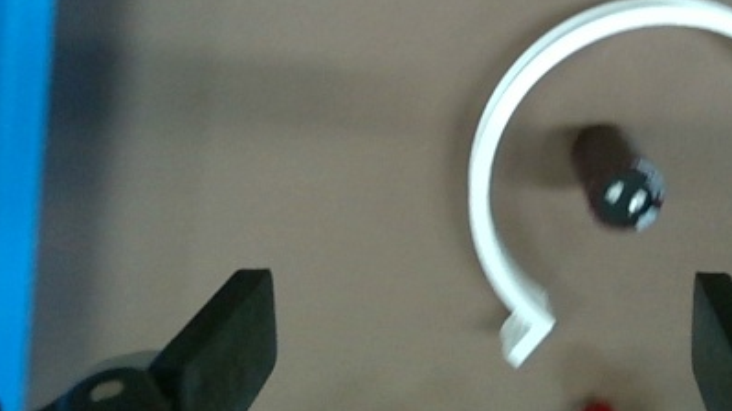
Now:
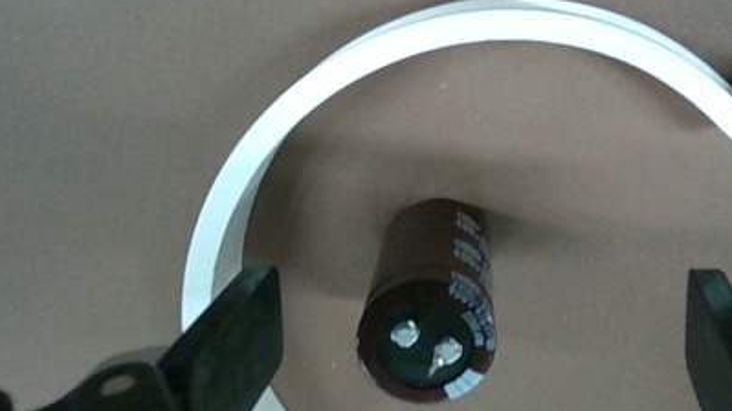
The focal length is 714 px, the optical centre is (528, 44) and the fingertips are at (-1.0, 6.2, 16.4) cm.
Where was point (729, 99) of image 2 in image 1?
out of view
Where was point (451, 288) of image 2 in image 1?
[637, 166]
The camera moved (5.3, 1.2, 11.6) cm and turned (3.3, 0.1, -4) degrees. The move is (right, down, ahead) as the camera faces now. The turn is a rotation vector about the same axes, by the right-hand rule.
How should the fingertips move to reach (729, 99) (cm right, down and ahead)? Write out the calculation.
In image 1: out of view, so can't triangulate
Estimated depth: about 16.0 cm
Right of the camera = (x - centre x) * depth / focal length = (729 - 528) * 16.0 / 714 = 4.5 cm
Down from the camera = (y - centre y) * depth / focal length = (99 - 44) * 16.0 / 714 = 1.2 cm
From the fingertips = (right, down, depth) - fingertips = (4.5, 1.2, 16.0) - (-1.0, 6.2, 16.4) = (5.5, -5.0, -0.4) cm
Between the fingers? no
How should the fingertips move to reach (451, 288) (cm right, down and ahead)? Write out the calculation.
In image 1: (637, 166)
Lens distortion: small
Without the rotation = (637, 166) rotated by (-3.3, -0.1, 4) degrees = (627, 216)
Disparity in x = 627 - 451 = 176 px
Pixels from centre = 627 - 528 = 99 px
Depth = (focal length * move right - pixels from centre * move ahead) / disparity = (714 * 5.3 - 99 * 11.6) / 176 = (3784.2 - 1148.4) / 176 = 2635.8 / 176 = 15.0 cm
Right of the camera = (x - centre x) * depth / focal length = (451 - 528) * 15.0 / 714 = -1.6 cm
Down from the camera = (y - centre y) * depth / focal length = (288 - 44) * 15.0 / 714 = 5.1 cm
From the fingertips = (right, down, depth) - fingertips = (-1.6, 5.1, 15.0) - (-1.0, 6.2, 16.4) = (-0.6, -1.1, -1.4) cm
Between the fingers? maybe
